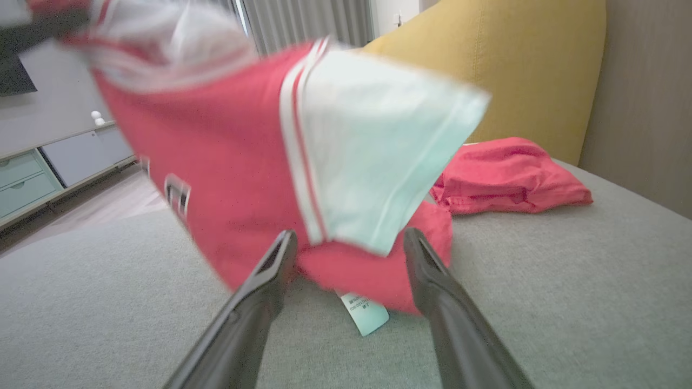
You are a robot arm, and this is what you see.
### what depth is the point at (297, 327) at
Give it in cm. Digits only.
20.6

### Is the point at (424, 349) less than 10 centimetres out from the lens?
Nope

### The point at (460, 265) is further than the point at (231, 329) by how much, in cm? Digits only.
16.6

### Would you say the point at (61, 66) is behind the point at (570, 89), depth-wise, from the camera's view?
Yep

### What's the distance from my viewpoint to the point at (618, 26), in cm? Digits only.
48.2

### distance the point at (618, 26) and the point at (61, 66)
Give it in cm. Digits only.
365.9

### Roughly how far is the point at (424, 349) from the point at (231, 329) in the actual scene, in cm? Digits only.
15.0

